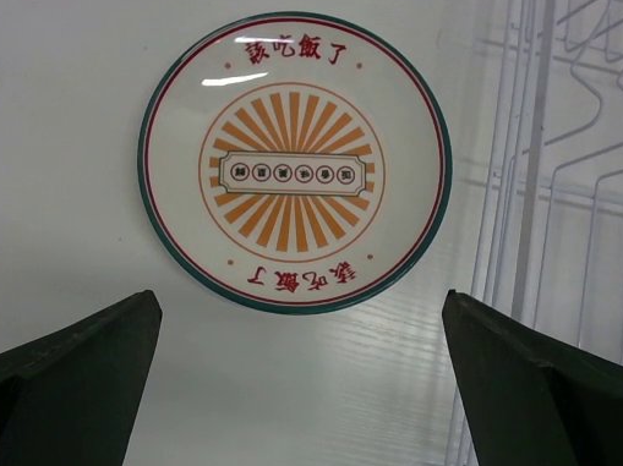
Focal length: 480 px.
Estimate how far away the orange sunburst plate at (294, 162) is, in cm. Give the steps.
Real size ≈ 19.9 cm
Edges: (138, 163), (451, 163)
Apparent size = 451 - 138 = 313 px
Depth = focal length · real size / apparent size = 480 · 19.9 / 313 = 30.5 cm
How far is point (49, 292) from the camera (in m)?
0.297
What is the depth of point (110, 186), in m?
0.311
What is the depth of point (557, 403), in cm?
8.1
